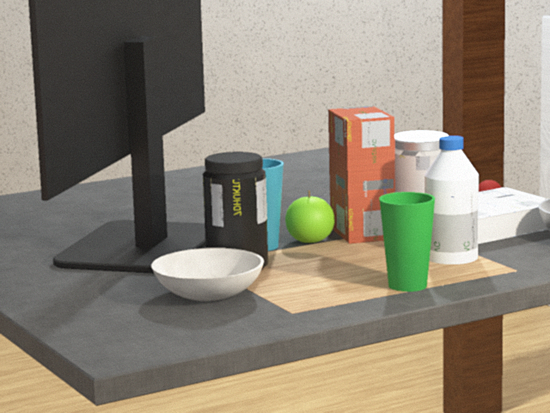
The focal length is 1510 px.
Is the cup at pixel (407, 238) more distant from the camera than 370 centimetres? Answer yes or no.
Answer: no
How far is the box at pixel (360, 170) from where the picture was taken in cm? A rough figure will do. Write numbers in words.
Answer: one hundred ninety-eight centimetres
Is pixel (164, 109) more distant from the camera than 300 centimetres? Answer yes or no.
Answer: no
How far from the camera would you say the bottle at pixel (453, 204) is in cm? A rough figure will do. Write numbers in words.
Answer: one hundred eighty-eight centimetres
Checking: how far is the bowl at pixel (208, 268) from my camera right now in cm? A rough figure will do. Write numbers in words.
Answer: one hundred eighty-five centimetres
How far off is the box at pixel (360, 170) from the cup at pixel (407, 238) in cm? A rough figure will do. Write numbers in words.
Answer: twenty-four centimetres
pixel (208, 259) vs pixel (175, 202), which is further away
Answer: pixel (175, 202)
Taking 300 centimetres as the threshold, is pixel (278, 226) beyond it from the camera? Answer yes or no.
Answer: no
